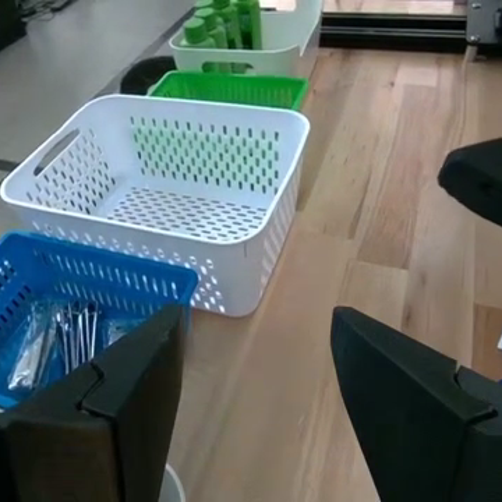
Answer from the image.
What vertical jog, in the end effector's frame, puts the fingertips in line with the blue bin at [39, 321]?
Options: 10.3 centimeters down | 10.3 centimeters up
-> 10.3 centimeters down
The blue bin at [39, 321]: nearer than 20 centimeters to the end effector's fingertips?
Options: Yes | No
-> No
